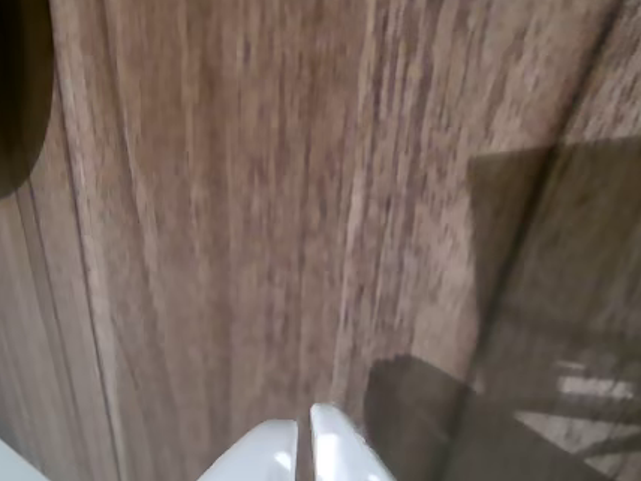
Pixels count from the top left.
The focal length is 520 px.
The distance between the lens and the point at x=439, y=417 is 13.8 centimetres.
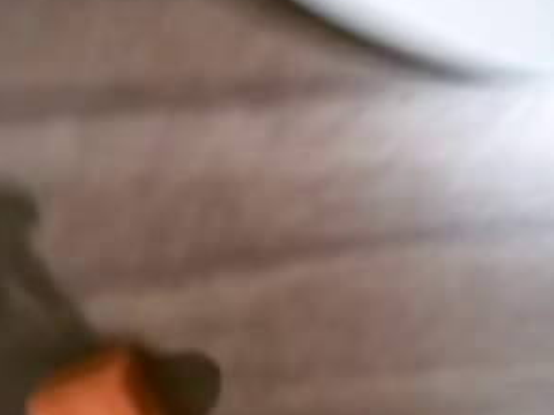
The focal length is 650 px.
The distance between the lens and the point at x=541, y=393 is 13.3 centimetres.
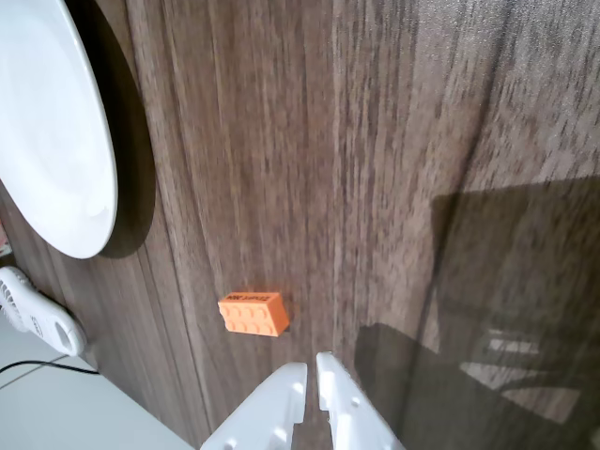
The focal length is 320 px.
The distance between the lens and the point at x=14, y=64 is 20.9 centimetres.
